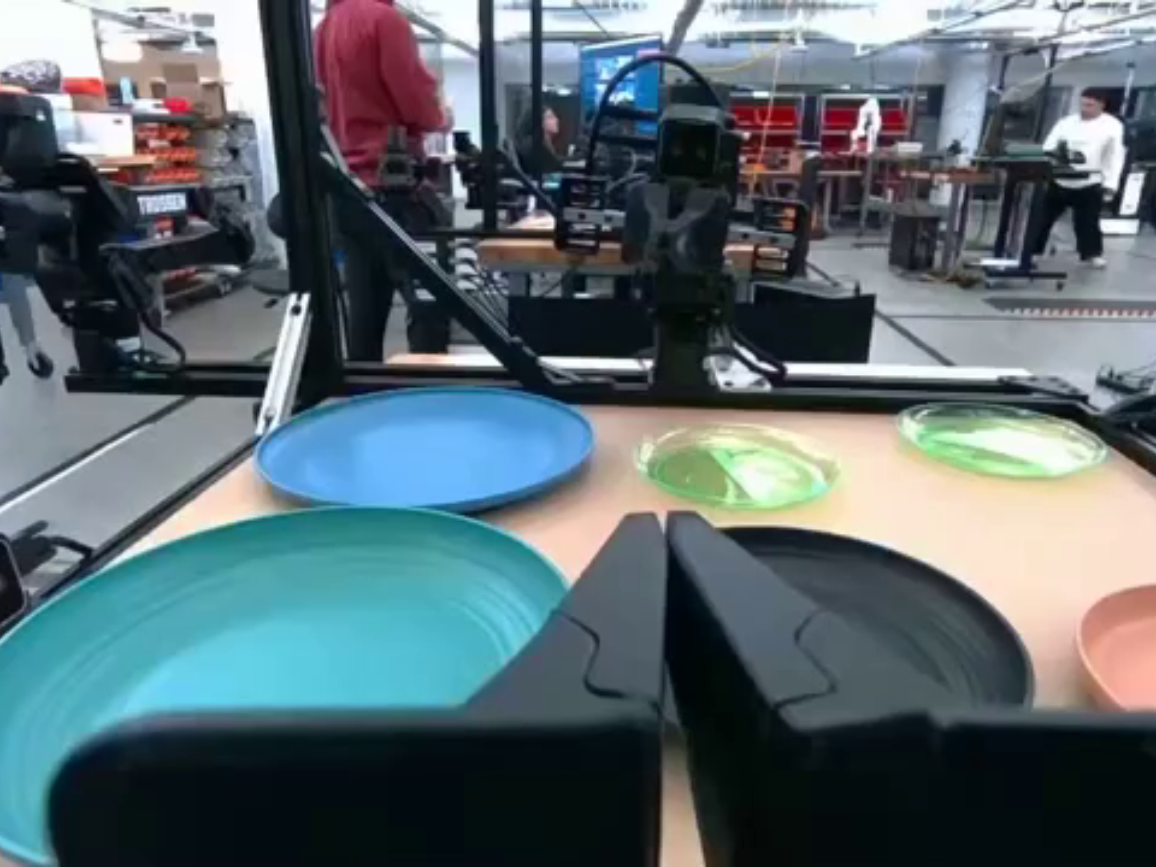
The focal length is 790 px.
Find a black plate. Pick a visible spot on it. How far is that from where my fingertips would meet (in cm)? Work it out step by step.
Where the fingertips would meet: at (653, 569), depth: about 10.9 cm
Black plate: at (921, 612), depth: about 40.5 cm
Forward = object depth - fingertip depth = 40.5 - 10.9 = 29.6 cm
Right of the fingertips: about 16.8 cm
Down from the fingertips: about 7.3 cm
Distance = sqrt(forward^2 + right^2 + down^2) = sqrt(29.6^2 + 16.8^2 + 7.3^2) = 34.8 cm
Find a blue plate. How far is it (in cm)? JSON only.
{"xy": [321, 605], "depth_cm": 42.9}
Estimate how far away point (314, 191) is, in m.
0.732
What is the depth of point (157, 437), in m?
3.080
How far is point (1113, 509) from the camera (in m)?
0.541
